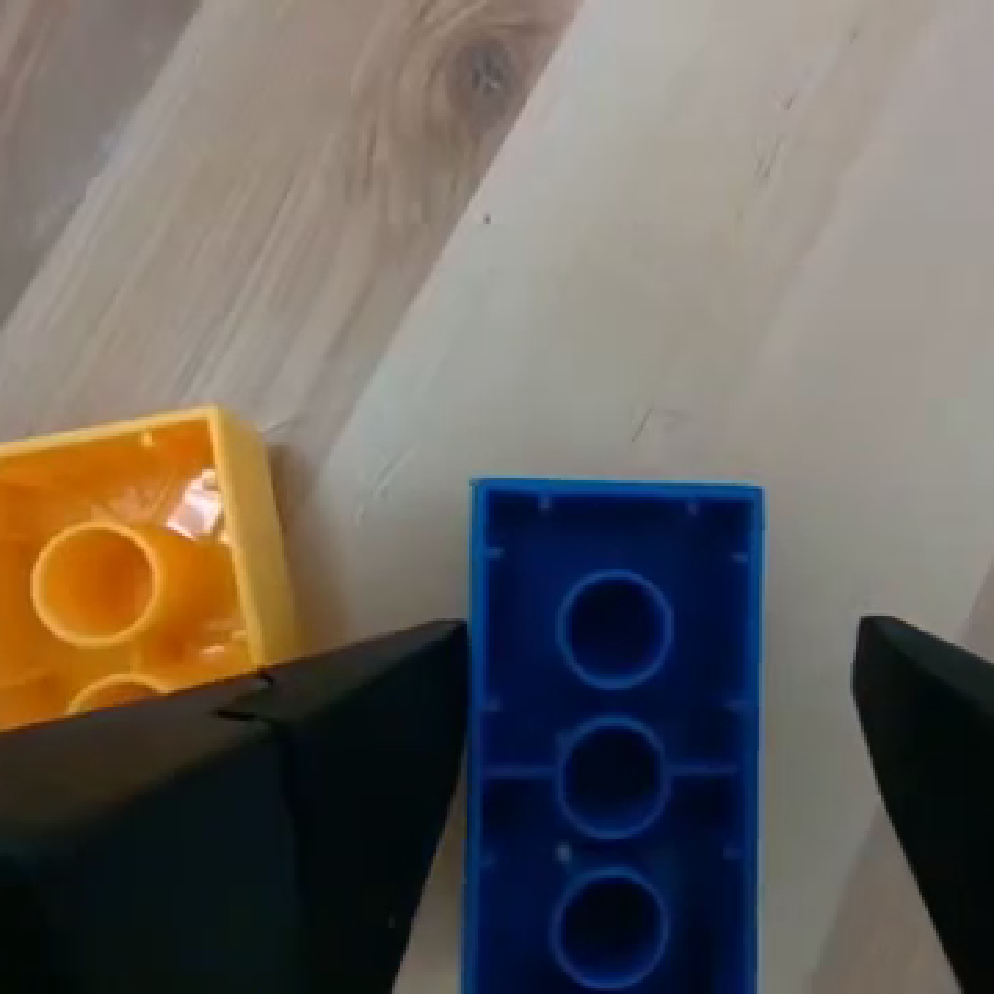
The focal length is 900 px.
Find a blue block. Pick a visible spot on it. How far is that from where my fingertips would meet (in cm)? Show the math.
Where the fingertips would meet: pixel (664, 662), depth ≈ 11.0 cm
Blue block: pixel (617, 564), depth ≈ 10.4 cm
Ahead = object depth - fingertip depth = 10.4 - 11.0 = -0.6 cm
Right of the fingertips ≈ -0.6 cm
Down from the fingertips ≈ -1.2 cm
Distance = √(ahead² + right² + down²) = √((-0.6)² + (-0.6)² + (-1.2)²) = 1.5 cm
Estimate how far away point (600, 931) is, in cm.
10.0
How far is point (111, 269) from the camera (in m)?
0.112
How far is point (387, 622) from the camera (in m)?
0.113
